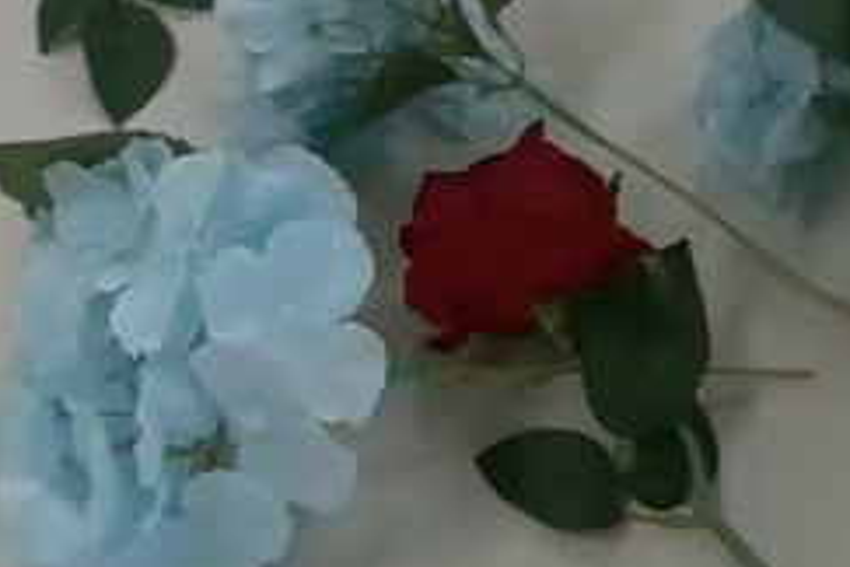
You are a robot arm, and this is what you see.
Question: Does dragging the bloom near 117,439 leftward take it away from the middle of the image?
Answer: yes

Question: When pixel columns are numbered from the left, which object has the smaller column index, the bloom or the red flower near 491,246?
Answer: the bloom

